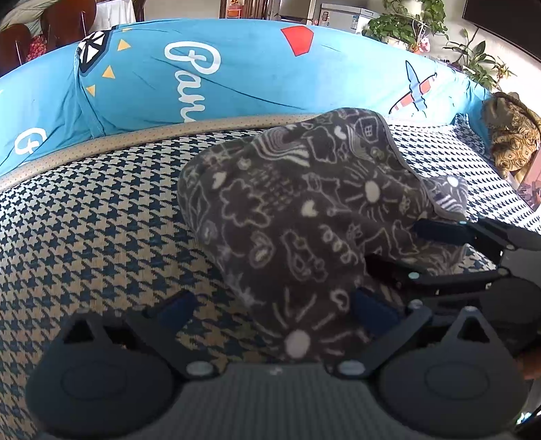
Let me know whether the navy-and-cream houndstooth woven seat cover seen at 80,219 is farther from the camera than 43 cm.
No.
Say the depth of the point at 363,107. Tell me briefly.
Maybe 44.4 cm.
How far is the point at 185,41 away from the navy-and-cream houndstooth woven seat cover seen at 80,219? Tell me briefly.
27.6 cm
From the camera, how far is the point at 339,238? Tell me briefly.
Depth: 15.2 cm.
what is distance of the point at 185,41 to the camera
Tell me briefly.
I'd say 29.0 cm.
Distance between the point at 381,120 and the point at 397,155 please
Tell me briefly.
Straight line: 4.0 cm.
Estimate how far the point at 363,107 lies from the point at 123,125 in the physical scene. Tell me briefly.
Close to 42.4 cm.
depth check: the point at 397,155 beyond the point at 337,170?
Yes.
